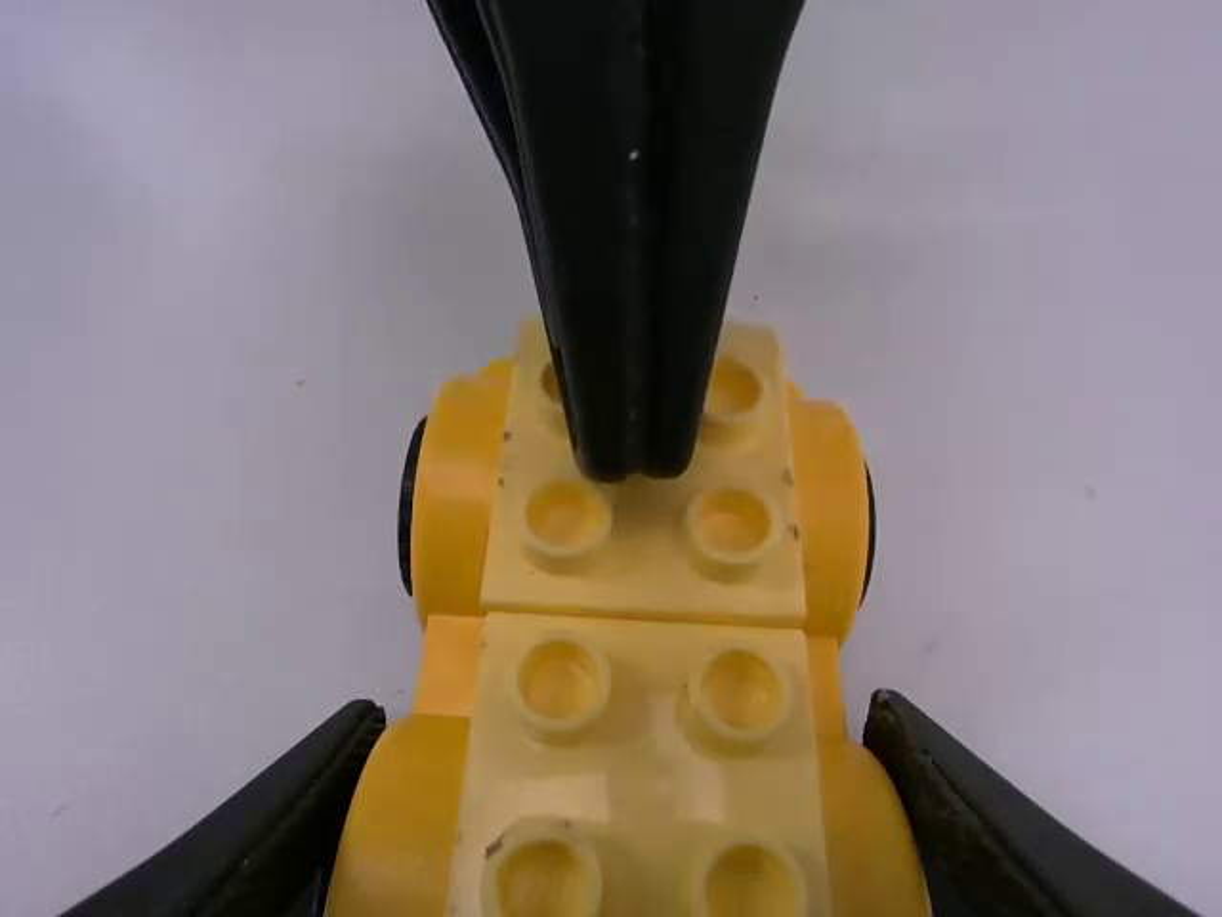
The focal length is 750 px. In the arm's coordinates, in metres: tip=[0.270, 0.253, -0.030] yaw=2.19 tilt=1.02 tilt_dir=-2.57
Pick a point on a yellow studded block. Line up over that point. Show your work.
Yellow studded block: at (642, 778)
Where the gripper would land: (618, 741)
Offset right in the picture: about 0.000 m
Offset up in the picture: about -0.010 m
Picture right, in the arm's axes = (cos(yaw), sin(yaw)) = (cos(2.19), sin(2.19)) = (-0.580, 0.814)
Picture up, in the arm's axes = (-sin(yaw), cos(yaw)) = (-0.814, -0.580)
Move = offset right * picture right + offset up * picture up = 0.000 * (-0.580, 0.814) + (-0.010) * (-0.814, -0.580) = (0.008, 0.006) m
Target = tip + move = (0.270, 0.253) + (0.008, 0.006) = (0.278, 0.259) m
Distance to move = sqrt(0.008^2 + 0.006^2) = 0.010 m
Lined up before the move (within 0.02 m)? 0.010 < 0.02, so yes
